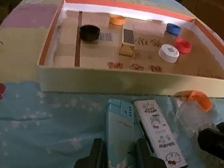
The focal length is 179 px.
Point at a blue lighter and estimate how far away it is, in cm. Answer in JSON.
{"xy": [119, 141], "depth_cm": 12.1}
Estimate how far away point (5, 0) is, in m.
1.364
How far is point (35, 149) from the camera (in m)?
0.127
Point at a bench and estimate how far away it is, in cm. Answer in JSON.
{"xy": [21, 121], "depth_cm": 14.0}
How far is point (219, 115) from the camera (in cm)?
20.2
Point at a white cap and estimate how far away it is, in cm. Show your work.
Position in the image: (169, 53)
Edges: (160, 47), (177, 59)
Span in the image = √((177 - 160)² + (59 - 47)²) = 21 px
Real span ≈ 3.0 cm
Depth = focal length × real span / span in the image = 179 × 3.0 / 21 = 25.6 cm
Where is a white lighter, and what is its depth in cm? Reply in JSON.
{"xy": [161, 136], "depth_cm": 15.4}
